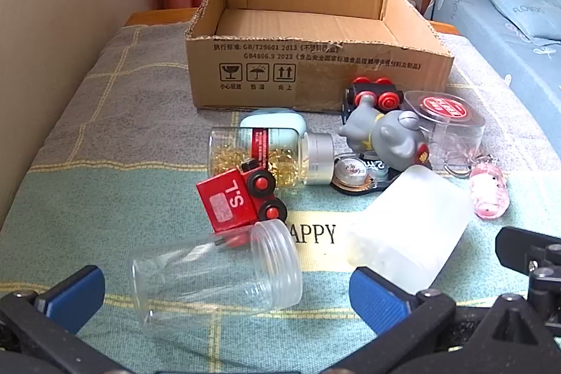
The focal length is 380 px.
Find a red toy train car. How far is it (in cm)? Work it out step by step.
Position in the image: (237, 202)
Edge pixels: (208, 214), (275, 186)
Apparent size = √((275 - 208)² + (214 - 186)²) = 73 px
Actual size ≈ 4.7 cm
Depth = focal length × actual size / apparent size = 380 × 4.7 / 73 = 24.5 cm
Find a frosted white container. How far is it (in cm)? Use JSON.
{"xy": [409, 230], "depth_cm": 21.2}
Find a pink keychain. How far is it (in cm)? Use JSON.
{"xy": [487, 192], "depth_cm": 25.1}
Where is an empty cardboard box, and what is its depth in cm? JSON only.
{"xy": [313, 43], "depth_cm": 30.3}
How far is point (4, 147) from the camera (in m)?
0.298
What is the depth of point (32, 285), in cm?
23.9
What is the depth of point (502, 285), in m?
0.217
